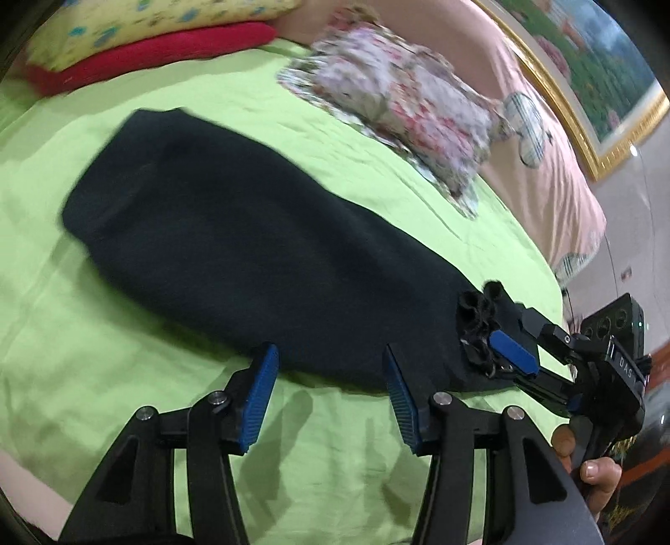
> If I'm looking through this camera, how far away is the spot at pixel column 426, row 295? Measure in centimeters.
It's about 23.8 centimeters away.
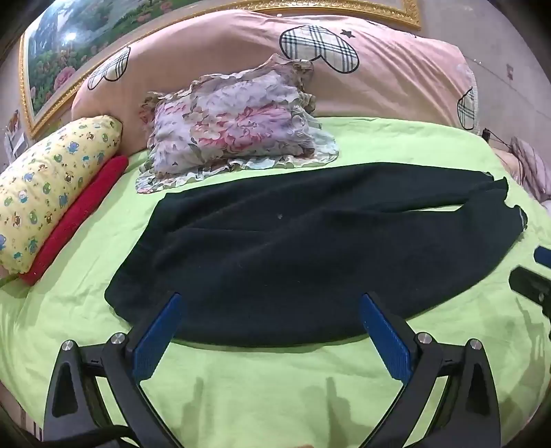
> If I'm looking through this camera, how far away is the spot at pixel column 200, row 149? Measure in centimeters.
It's about 41.1 centimeters away.
